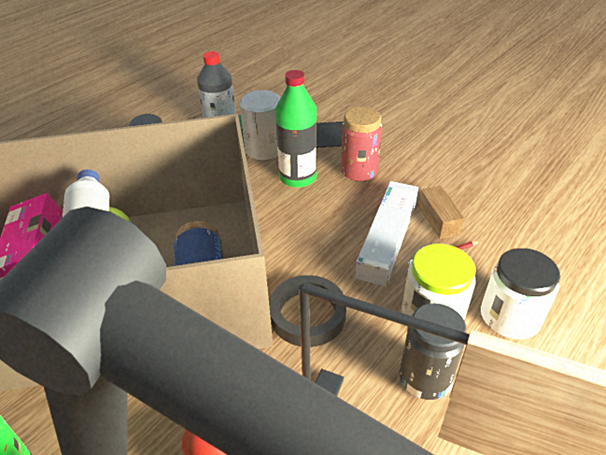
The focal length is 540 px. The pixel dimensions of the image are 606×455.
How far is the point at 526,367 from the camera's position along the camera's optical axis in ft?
1.257

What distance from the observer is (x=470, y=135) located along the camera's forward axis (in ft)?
3.420

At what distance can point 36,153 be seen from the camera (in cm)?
77.4

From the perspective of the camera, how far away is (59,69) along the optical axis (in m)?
1.286

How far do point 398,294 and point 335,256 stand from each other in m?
0.114

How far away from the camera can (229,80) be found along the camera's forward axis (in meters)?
1.011

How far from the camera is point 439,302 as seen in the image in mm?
649

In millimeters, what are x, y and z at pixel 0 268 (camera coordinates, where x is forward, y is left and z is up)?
(704, 401, -54)

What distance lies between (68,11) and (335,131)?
3.294ft

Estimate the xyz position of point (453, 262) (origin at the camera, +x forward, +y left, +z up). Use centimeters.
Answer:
(66.4, -18.5, -4.2)

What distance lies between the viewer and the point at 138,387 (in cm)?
20.6

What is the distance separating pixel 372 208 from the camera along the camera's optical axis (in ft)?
2.928

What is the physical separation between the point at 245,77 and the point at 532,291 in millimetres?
839

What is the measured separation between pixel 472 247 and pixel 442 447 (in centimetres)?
32.7
